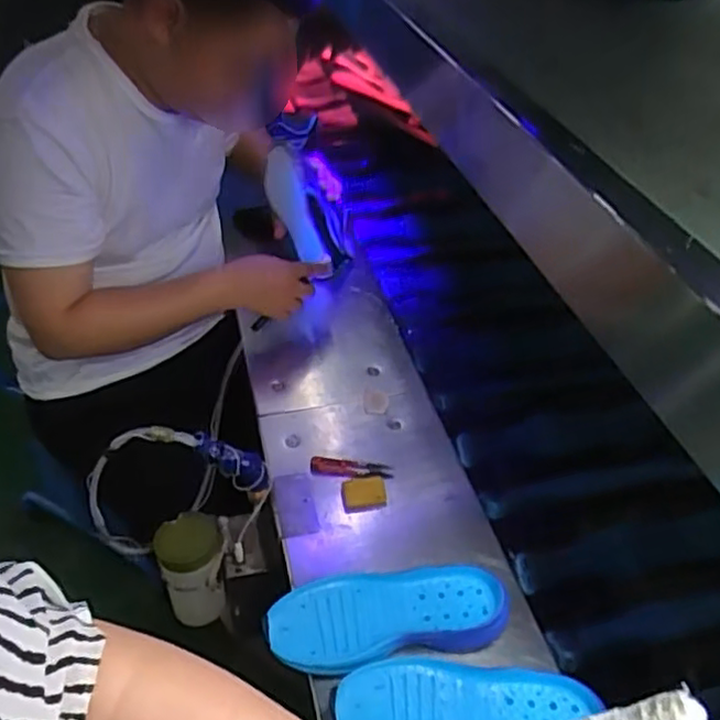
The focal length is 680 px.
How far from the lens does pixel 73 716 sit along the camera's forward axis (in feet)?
0.966

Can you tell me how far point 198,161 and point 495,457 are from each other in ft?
2.075

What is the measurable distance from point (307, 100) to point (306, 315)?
3.862 feet

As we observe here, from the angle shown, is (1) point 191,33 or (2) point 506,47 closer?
(1) point 191,33

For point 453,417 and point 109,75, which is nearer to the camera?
point 109,75

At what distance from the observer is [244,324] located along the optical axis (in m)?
1.000

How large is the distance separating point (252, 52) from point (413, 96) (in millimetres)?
626

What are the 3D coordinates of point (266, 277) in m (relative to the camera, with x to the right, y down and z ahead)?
(-0.133, -0.117, 0.967)

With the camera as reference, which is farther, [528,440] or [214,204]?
[214,204]

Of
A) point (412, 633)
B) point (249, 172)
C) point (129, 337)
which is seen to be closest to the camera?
point (412, 633)

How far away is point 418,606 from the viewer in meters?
0.692

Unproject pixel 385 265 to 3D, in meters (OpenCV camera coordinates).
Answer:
(0.050, -0.183, 1.323)

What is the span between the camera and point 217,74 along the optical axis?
2.949 ft

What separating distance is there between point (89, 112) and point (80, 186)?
0.097 meters

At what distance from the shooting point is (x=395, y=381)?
3.214 feet

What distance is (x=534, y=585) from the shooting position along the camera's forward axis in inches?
32.56

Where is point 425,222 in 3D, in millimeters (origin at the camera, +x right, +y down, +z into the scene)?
(138, -290, 1437)

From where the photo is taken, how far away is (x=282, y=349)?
1.065m

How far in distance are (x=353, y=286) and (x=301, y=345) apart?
171mm

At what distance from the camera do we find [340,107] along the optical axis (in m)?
1.995

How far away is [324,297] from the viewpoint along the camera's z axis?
3.847ft

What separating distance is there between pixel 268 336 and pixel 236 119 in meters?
0.332

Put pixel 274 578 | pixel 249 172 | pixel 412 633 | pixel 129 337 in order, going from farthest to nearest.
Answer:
pixel 249 172 → pixel 129 337 → pixel 274 578 → pixel 412 633
